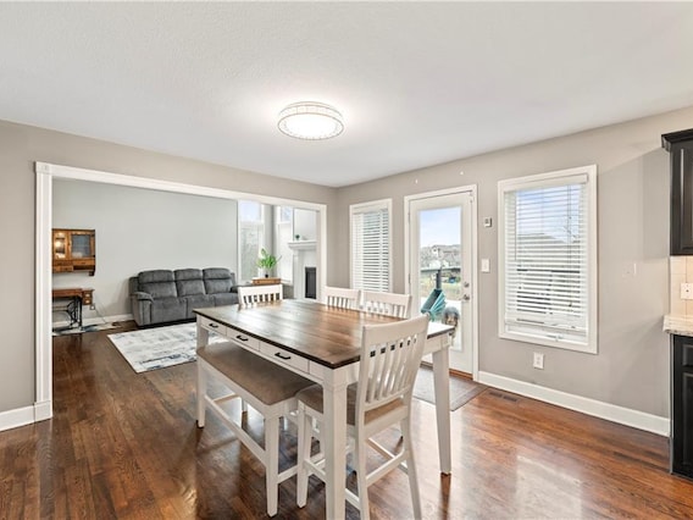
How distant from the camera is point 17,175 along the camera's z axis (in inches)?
107

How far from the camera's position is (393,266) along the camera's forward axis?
446cm

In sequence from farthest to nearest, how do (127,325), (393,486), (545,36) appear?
1. (127,325)
2. (393,486)
3. (545,36)

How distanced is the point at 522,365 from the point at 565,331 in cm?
52

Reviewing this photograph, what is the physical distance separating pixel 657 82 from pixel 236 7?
2.54 metres

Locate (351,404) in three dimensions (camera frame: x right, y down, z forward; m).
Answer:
(0.03, 0.75, 1.71)

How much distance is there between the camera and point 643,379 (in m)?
2.58

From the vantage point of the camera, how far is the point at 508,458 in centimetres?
220

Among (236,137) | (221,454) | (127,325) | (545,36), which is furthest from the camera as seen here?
(127,325)

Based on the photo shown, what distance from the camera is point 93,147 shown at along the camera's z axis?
10.1 ft

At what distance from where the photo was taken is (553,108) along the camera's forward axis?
8.01 ft

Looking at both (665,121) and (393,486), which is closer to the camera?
(393,486)

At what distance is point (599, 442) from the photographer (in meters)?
2.39

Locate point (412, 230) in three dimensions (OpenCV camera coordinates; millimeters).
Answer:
(853, -382, 4228)

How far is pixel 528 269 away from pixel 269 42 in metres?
2.92

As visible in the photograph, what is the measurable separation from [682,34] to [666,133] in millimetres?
1012

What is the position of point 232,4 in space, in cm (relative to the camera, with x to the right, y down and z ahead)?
(-50, -112, 144)

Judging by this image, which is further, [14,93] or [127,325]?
[127,325]

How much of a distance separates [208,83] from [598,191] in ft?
10.3

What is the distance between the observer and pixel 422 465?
7.05 feet

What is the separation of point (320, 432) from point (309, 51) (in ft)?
7.27

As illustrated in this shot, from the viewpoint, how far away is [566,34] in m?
1.64

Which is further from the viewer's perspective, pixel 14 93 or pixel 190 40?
pixel 14 93
